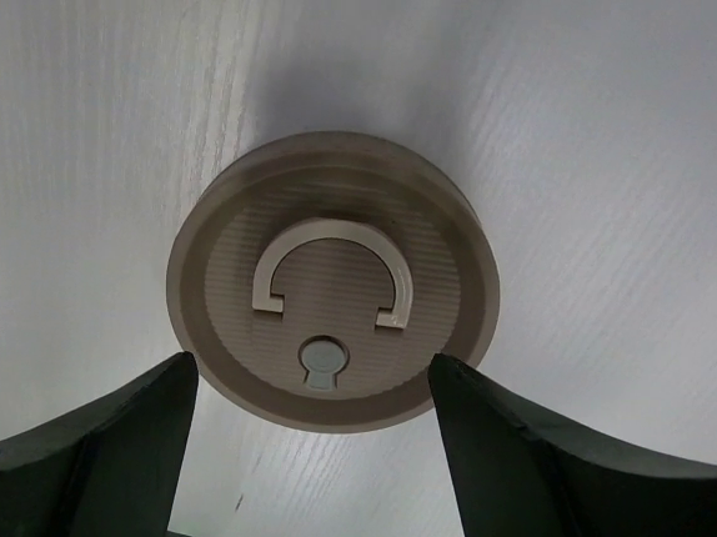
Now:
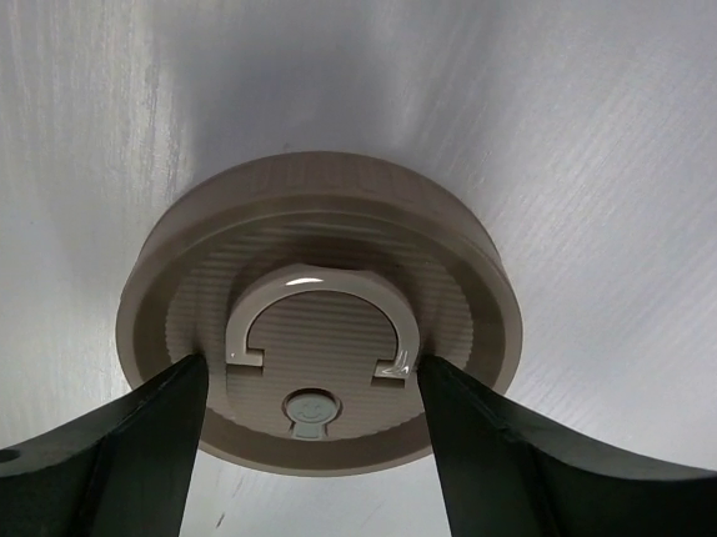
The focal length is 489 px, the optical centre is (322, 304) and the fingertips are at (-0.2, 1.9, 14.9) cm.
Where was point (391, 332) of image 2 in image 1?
[389, 280]
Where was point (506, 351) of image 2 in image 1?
[487, 302]
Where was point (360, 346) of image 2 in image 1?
[364, 293]
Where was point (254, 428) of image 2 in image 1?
[274, 382]
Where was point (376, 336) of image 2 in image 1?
[377, 283]
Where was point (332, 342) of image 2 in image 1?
[341, 289]
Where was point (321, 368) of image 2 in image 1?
[331, 314]
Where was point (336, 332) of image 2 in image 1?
[344, 279]
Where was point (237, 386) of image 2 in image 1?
[261, 332]
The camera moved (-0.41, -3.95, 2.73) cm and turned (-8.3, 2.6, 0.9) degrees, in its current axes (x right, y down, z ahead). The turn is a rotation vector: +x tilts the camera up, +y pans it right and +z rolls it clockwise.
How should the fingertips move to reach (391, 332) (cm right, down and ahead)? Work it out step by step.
Same point in image 1: (389, 280)
Lens distortion: small
With the camera's turn undone = (389, 280) rotated by (8.3, -2.6, -0.9) degrees = (367, 207)
Disparity in y = 207 - 332 = -125 px
Pixels from centre = 207 - 304 = -97 px
Depth = (focal length · move down - pixels from centre · move ahead) / disparity = (489 · (-3.95) - (-97) · 2.73) / (-125) = (-1931.55 - (-264.81)) / (-125) = -1666.74 / (-125) = 13.3 cm
Right of the camera = (x - centre x) · depth / focal length = (391 - 322) · 13.3 / 489 = 1.9 cm
Down from the camera = (y - centre y) · depth / focal length = (332 - 304) · 13.3 / 489 = 0.8 cm
Offset = (right, down, depth) - fingertips = (1.9, 0.8, 13.3) - (-0.2, 1.9, 14.9) = (2.1, -1.1, -1.6) cm
Between the fingers? no
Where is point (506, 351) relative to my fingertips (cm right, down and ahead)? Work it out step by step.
Same point in image 1: (487, 302)
Lens distortion: small
With the camera's turn undone = (487, 302) rotated by (8.3, -2.6, -0.9) degrees = (464, 229)
Disparity in y = 229 - 351 = -122 px
Pixels from centre = 229 - 304 = -75 px
Depth = (focal length · move down - pixels from centre · move ahead) / disparity = (489 · (-3.95) - (-75) · 2.73) / (-122) = (-1931.55 - (-204.75)) / (-122) = -1726.8 / (-122) = 14.2 cm
Right of the camera = (x - centre x) · depth / focal length = (506 - 322) · 14.2 / 489 = 5.3 cm
Down from the camera = (y - centre y) · depth / focal length = (351 - 304) · 14.2 / 489 = 1.4 cm
Offset = (right, down, depth) - fingertips = (5.3, 1.4, 14.2) - (-0.2, 1.9, 14.9) = (5.5, -0.5, -0.7) cm
Between the fingers? no
